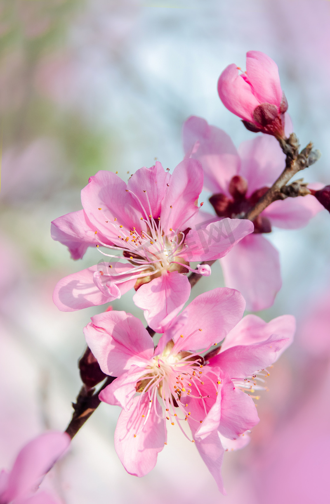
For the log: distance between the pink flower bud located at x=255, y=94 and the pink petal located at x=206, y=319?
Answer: about 1.7 inches
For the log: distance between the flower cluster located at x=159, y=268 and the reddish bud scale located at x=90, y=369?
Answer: about 0.9 inches
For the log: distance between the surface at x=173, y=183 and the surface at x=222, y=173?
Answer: about 1.3 inches
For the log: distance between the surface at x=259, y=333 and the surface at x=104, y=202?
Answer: about 1.5 inches
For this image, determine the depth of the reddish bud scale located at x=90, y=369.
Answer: about 3.4 inches
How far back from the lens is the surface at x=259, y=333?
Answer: about 3.6 inches
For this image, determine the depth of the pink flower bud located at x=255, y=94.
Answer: about 3.5 inches
